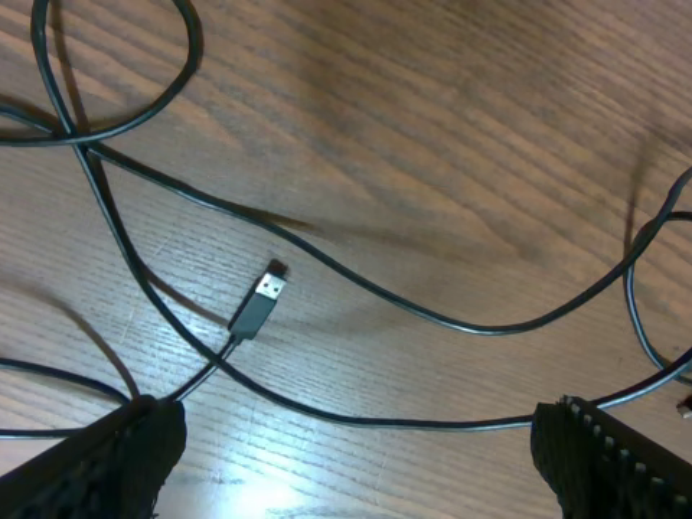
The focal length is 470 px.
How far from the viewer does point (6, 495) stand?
0.059 metres

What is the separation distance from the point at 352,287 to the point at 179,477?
0.152 metres

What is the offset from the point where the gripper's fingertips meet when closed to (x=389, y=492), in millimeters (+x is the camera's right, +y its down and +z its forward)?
(25, 112, 195)

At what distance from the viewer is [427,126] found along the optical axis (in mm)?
243

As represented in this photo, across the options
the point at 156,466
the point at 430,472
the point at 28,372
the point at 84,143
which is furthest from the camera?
the point at 430,472

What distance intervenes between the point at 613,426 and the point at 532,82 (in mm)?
212

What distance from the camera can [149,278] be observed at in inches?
9.74

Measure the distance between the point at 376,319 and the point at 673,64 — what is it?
215 mm

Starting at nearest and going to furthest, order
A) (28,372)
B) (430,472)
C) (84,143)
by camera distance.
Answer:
(84,143)
(28,372)
(430,472)

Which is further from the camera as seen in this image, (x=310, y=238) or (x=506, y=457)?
(x=506, y=457)

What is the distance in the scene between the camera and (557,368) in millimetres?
282

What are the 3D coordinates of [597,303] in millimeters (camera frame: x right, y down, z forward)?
(151, 26, 275)

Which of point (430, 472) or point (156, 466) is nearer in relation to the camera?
point (156, 466)

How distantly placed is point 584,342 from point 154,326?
0.250 metres

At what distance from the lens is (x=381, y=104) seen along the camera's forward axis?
0.783ft

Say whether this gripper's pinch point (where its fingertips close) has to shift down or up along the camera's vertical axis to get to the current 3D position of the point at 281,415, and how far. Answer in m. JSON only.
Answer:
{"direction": "down", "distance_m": 0.057}

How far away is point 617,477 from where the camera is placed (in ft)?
0.242

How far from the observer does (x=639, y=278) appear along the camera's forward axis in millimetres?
274

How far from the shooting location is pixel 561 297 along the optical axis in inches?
10.70

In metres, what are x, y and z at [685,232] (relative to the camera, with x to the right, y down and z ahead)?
(0.203, -0.016, 0.270)

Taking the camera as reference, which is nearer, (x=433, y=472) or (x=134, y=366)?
(x=134, y=366)

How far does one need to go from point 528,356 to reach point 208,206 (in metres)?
0.203

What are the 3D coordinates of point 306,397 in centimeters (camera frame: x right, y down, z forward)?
(-2.3, 7.9, 27.1)

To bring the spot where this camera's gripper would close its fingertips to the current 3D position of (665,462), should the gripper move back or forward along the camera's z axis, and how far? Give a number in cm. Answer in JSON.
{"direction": "back", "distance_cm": 2.9}

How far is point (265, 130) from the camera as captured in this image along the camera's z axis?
0.237m

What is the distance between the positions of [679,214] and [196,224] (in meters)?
0.275

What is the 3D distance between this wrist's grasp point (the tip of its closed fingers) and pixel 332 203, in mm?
165
